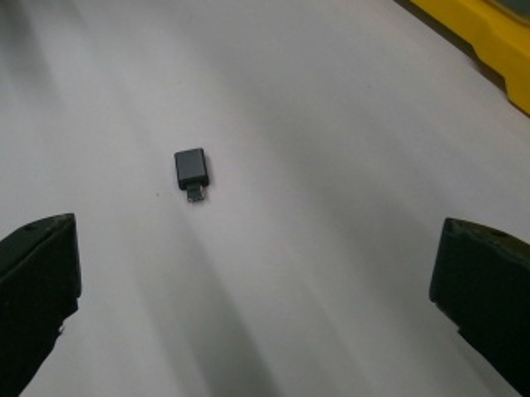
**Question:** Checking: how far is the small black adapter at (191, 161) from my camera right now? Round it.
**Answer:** Around 17 cm.

